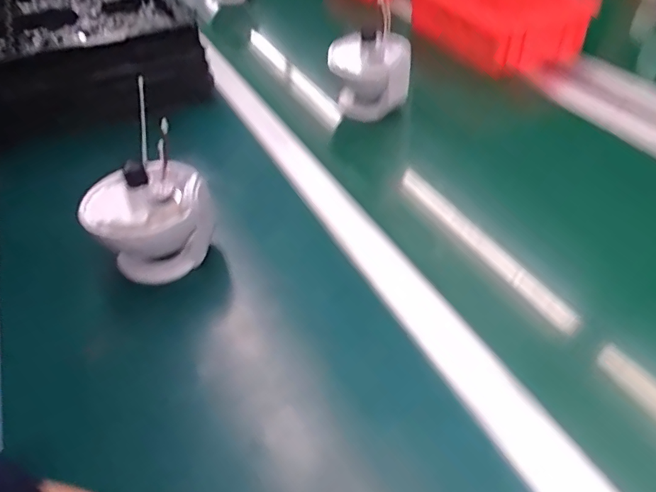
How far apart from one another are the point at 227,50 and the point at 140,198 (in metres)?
0.874

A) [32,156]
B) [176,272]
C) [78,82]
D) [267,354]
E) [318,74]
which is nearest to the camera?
[267,354]

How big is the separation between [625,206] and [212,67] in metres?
0.838

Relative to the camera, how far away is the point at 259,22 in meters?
1.242

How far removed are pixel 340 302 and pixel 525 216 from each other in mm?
733

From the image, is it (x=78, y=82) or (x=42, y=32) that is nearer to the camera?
(x=78, y=82)

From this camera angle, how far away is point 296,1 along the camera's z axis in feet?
4.144

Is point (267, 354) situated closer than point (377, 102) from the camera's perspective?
Yes

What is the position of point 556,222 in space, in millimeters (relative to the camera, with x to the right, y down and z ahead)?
(484, -50, 1066)

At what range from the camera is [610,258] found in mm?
1069

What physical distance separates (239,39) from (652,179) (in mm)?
964

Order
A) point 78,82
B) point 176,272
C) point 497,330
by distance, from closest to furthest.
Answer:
point 176,272, point 78,82, point 497,330

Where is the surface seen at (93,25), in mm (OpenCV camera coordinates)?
(-363, -341, 778)

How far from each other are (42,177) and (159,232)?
1.344 ft

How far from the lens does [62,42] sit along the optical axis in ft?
2.493

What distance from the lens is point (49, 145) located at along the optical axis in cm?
72.9

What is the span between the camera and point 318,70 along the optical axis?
4.740 feet

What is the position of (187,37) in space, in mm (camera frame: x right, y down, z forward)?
(-213, -317, 765)

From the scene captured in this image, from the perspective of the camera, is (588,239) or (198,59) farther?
(588,239)

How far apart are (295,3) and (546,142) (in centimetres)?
71.3

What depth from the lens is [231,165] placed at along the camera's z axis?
641mm

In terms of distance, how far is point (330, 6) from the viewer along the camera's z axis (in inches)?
50.02

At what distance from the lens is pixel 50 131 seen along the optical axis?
70.8 centimetres
